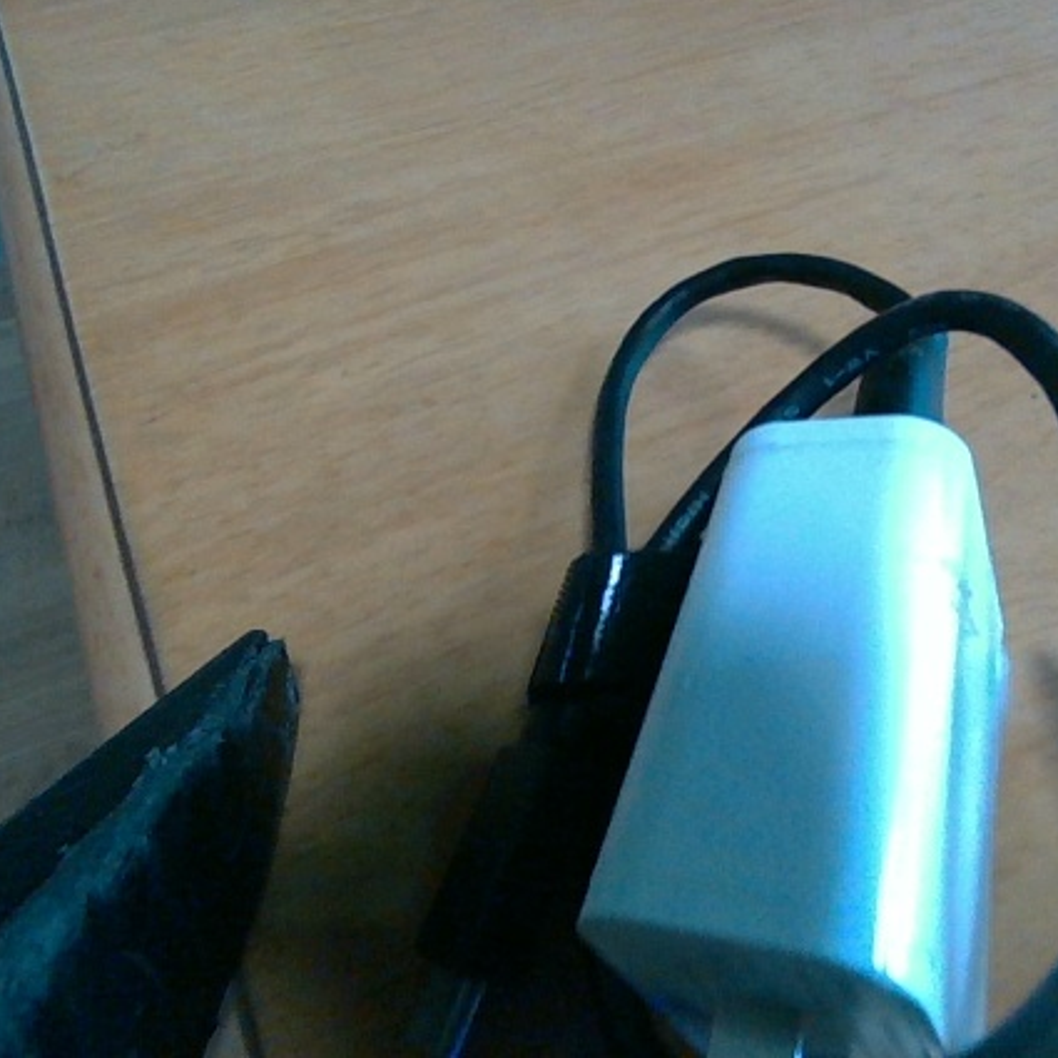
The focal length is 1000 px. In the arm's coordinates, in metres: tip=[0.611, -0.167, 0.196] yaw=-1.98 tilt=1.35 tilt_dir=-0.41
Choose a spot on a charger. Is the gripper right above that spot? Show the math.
Charger: pixel (792, 877)
Going straight down, the gripper lands at: (690, 654)
Error right in the image ≈ 0.004 m
Error up in the image ≈ -0.031 m
Image right, in the arm's axes = (cos(yaw), sin(yaw)) = (cos(-1.98), sin(-1.98)) = (-0.398, -0.917)
Image up, in the arm's axes = (-sin(yaw), cos(yaw)) = (0.917, -0.398)
Move = error right × image right + error up × image up = 0.004 × (-0.398, -0.917) + (-0.031) × (0.917, -0.398) = (-0.030, 0.009) m
Goal = tip + move = (0.611, -0.167) + (-0.030, 0.009) = (0.581, -0.158) m
Distance to move = √((-0.030)² + 0.009²) = 0.031 m
Lined up (within 0.02 m)? 0.031 ≥ 0.02, so no
